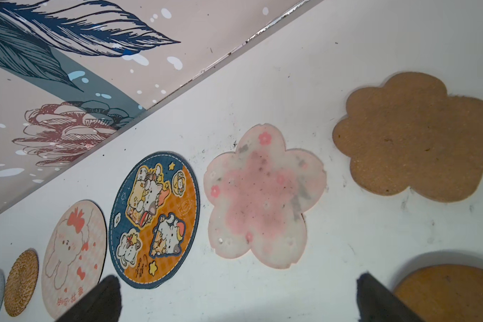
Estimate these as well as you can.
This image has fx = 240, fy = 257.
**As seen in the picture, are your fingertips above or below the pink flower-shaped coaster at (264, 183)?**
The fingertips appear below the pink flower-shaped coaster at (264, 183) in the picture.

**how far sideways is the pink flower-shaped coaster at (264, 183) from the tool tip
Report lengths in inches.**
That's 1.2 inches right.

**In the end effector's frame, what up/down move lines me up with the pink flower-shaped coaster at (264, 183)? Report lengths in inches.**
Move the gripper 2.7 inches down.

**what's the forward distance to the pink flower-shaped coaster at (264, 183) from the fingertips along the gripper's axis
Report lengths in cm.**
That'd be 17.3 centimetres.

